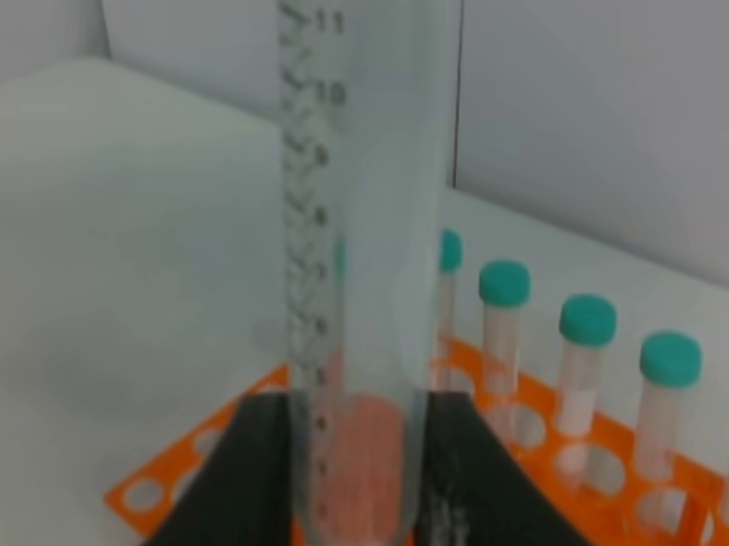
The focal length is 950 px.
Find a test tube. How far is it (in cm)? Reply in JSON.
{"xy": [589, 319], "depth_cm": 38.8}
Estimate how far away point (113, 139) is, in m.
0.76
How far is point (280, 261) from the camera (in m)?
0.61
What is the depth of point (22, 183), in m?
0.70
